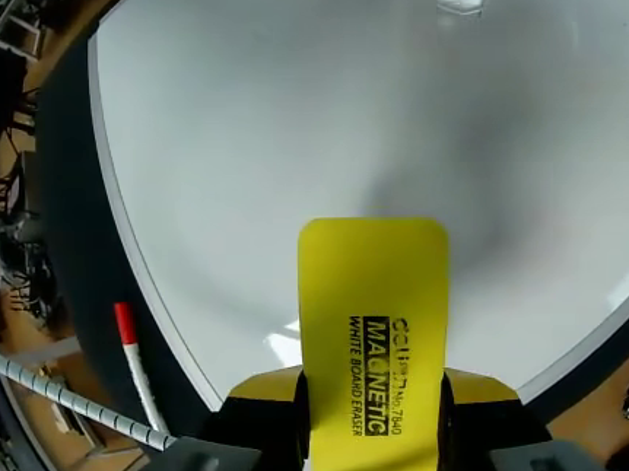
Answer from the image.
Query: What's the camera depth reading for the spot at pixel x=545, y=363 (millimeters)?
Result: 158 mm
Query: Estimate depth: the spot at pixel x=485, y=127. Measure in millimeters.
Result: 169 mm
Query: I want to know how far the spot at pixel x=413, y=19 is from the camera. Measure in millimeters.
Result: 180 mm
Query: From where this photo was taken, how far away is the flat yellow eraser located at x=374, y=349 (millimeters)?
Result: 88 mm
